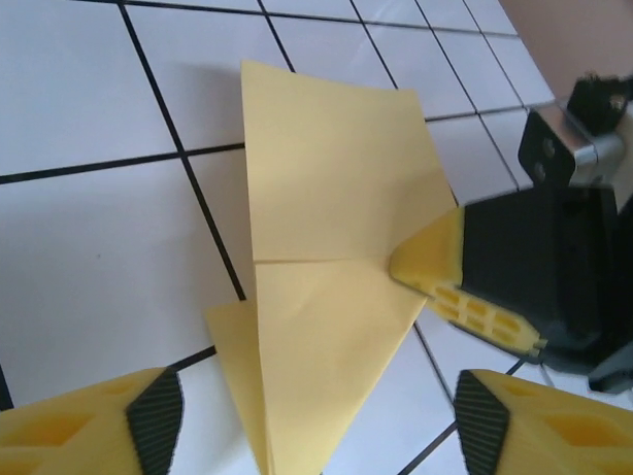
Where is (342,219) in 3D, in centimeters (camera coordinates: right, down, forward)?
(1.2, -0.8, 18.9)

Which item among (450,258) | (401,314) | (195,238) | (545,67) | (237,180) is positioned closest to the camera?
(450,258)

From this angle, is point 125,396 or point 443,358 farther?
point 443,358

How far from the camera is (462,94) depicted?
0.393 m

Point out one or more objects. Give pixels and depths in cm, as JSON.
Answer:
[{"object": "paper", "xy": [325, 227], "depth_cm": 18.4}]

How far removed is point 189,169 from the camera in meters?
0.214

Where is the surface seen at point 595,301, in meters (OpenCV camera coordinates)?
(0.095, 0.022, 0.139)

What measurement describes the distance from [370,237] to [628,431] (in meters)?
0.132

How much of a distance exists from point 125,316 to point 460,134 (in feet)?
1.024

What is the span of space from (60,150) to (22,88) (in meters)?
0.035

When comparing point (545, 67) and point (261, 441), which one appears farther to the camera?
point (545, 67)

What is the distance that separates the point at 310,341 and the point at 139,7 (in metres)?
0.215

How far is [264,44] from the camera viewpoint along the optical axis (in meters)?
0.277

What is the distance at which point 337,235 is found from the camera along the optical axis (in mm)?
184

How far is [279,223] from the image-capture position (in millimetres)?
177

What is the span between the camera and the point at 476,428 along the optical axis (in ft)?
0.273

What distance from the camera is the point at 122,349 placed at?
16.7cm

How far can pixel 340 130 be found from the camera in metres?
0.215
